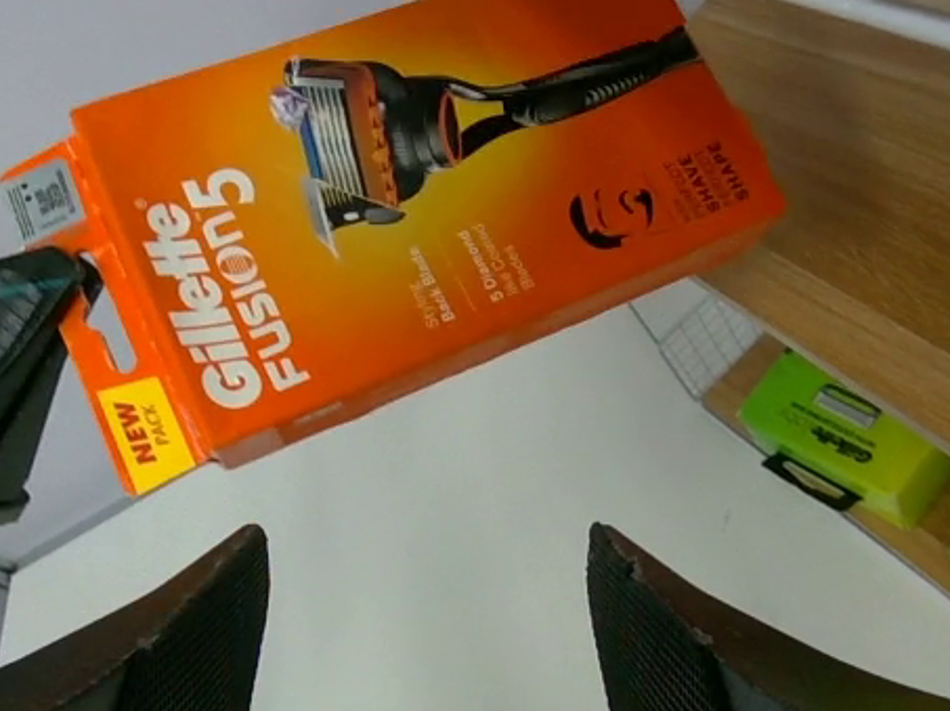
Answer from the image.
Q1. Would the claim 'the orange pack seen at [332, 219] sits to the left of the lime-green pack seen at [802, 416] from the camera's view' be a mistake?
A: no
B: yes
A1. A: no

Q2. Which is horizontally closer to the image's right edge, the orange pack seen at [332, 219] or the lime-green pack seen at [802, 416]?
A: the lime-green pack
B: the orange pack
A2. A: the lime-green pack

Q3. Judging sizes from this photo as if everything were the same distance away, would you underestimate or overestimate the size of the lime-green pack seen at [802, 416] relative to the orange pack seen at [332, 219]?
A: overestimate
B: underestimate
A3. B: underestimate

